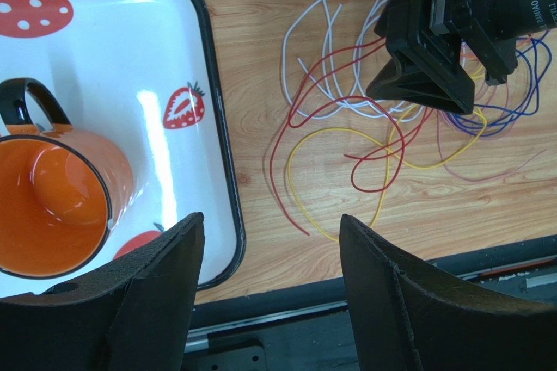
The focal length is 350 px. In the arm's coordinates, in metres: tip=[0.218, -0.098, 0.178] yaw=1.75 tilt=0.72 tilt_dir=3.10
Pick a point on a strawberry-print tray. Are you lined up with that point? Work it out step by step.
Strawberry-print tray: pixel (109, 41)
Where the gripper would land if lowered straight down: (237, 166)
Offset right in the image ≈ -0.099 m
Offset up in the image ≈ 0.102 m
Image right, in the arm's axes = (cos(yaw), sin(yaw)) = (cos(1.75), sin(1.75)) = (-0.178, 0.984)
Image up, in the arm's axes = (-sin(yaw), cos(yaw)) = (-0.984, -0.178)
Move = offset right × image right + offset up × image up = -0.099 × (-0.178, 0.984) + 0.102 × (-0.984, -0.178) = (-0.083, -0.116) m
New position = tip + move = (0.218, -0.098) + (-0.083, -0.116) = (0.135, -0.214) m
Length of the move = √((-0.083)² + (-0.116)²) = 0.143 m
Lined up (within 0.02 m)? 0.143 ≥ 0.02, so no
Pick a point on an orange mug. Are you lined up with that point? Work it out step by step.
Orange mug: pixel (42, 189)
Where the gripper would land if lowered straight down: (237, 166)
Offset right in the image ≈ -0.156 m
Offset up in the image ≈ -0.013 m
Image right, in the arm's axes = (cos(yaw), sin(yaw)) = (cos(1.75), sin(1.75)) = (-0.178, 0.984)
Image up, in the arm's axes = (-sin(yaw), cos(yaw)) = (-0.984, -0.178)
Move = offset right × image right + offset up × image up = -0.156 × (-0.178, 0.984) + (-0.013) × (-0.984, -0.178) = (0.041, -0.151) m
New position = tip + move = (0.218, -0.098) + (0.041, -0.151) = (0.259, -0.249) m
Length of the move = √(0.041² + (-0.151)²) = 0.156 m
Lined up (within 0.02 m)? 0.156 ≥ 0.02, so no
